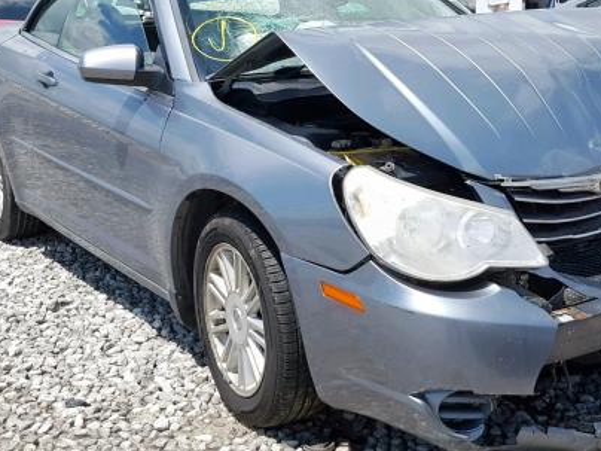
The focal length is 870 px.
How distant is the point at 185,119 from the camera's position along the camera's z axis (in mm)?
3204

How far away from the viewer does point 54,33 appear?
4586 millimetres

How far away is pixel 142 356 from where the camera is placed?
3.78 metres

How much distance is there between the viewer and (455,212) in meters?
2.47

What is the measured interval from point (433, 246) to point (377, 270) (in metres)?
0.17

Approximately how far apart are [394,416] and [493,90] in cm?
111

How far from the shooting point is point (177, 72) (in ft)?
11.1

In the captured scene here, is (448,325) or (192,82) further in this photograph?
(192,82)

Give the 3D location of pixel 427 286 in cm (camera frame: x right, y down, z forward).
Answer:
(36, 17, 243)

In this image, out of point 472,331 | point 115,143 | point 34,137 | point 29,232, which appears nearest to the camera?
point 472,331

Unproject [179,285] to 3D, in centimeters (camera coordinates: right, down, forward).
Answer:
(-46, 23, 338)

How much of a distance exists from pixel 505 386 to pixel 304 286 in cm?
66

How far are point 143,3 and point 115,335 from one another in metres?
1.48

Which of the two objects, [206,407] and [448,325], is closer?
[448,325]

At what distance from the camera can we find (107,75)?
334cm

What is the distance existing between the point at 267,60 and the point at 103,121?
89 centimetres

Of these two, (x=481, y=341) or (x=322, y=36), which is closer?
(x=481, y=341)

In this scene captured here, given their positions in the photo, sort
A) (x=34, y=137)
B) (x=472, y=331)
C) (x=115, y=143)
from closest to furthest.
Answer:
(x=472, y=331), (x=115, y=143), (x=34, y=137)

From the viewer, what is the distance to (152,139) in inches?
132

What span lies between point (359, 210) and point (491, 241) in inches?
15.3

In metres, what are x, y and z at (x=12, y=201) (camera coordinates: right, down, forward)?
(-1.65, -0.14, 5.10)

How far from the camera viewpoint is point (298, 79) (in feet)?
11.4

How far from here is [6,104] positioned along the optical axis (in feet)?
15.7
